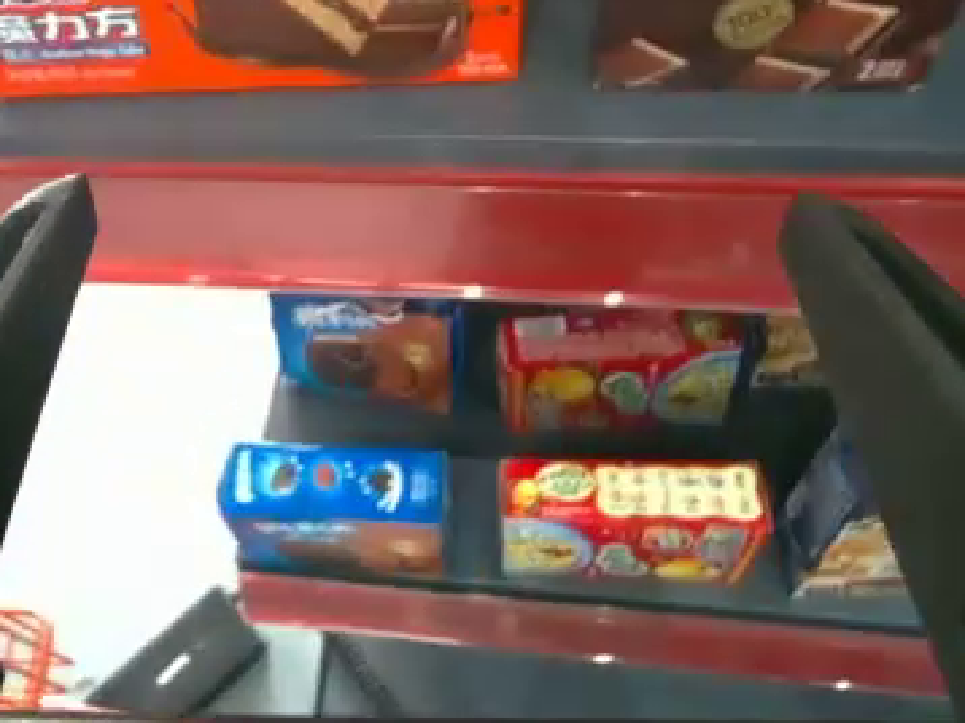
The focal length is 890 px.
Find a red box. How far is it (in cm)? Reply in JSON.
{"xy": [610, 519], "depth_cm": 47.8}
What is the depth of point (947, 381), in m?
0.090
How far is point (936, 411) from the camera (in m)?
0.091
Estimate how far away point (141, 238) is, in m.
0.268
